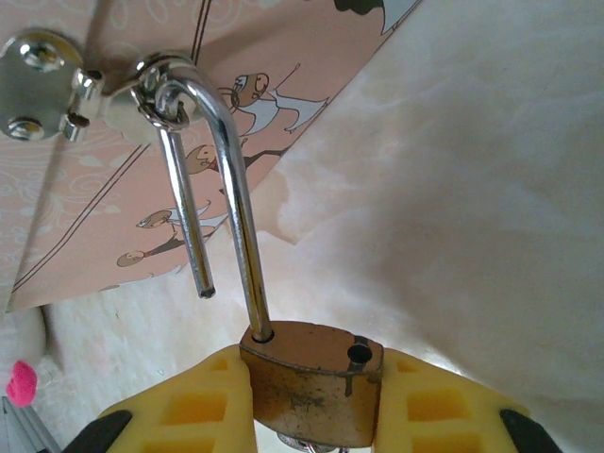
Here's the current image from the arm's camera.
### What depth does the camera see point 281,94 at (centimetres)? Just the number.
10.0

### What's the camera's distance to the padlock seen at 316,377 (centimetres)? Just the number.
7.5

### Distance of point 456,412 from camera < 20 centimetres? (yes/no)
Yes.

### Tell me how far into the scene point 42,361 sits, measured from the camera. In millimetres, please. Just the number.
382

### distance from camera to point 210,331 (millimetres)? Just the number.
171

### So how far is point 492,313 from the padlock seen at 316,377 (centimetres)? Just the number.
4.7

